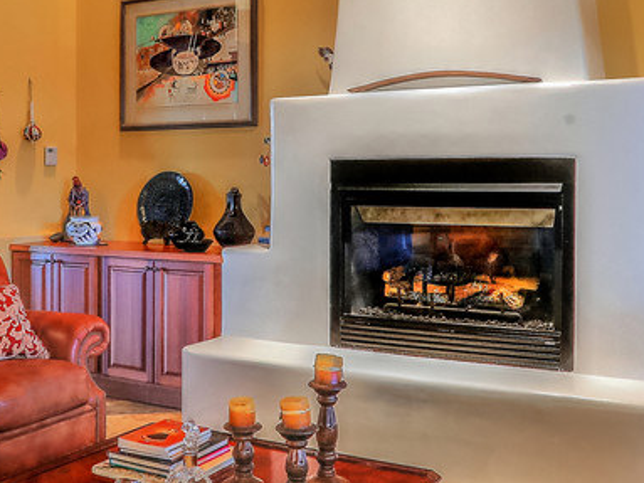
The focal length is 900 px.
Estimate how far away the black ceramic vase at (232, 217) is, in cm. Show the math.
Opposite edges: (233, 186), (233, 245)
Actual span: about 33.4 cm
Span in pixels = 245 - 186 = 59 px
Depth = focal length * actual span / span in pixels = 900 * 33.4 / 59 = 509.5 cm
